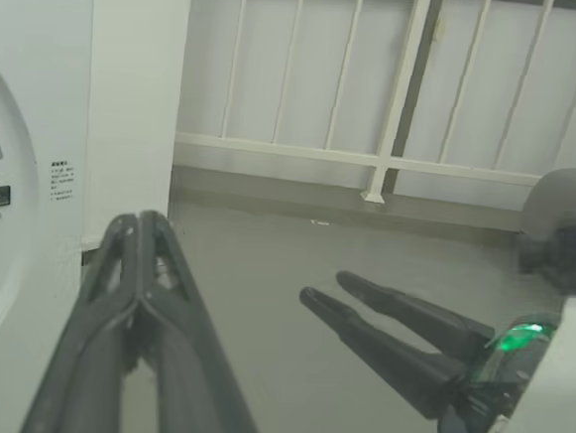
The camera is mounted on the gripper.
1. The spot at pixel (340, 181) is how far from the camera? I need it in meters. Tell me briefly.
The range from the camera to the spot at pixel (340, 181) is 2.38 m.
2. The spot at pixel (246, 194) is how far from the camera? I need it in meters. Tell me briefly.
The range from the camera to the spot at pixel (246, 194) is 2.11 m.
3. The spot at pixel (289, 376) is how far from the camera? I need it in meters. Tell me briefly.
The range from the camera to the spot at pixel (289, 376) is 1.07 m.
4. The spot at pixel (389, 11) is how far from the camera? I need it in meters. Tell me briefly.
The range from the camera to the spot at pixel (389, 11) is 2.10 m.
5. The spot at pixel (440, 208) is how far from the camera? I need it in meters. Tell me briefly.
The range from the camera to the spot at pixel (440, 208) is 2.40 m.
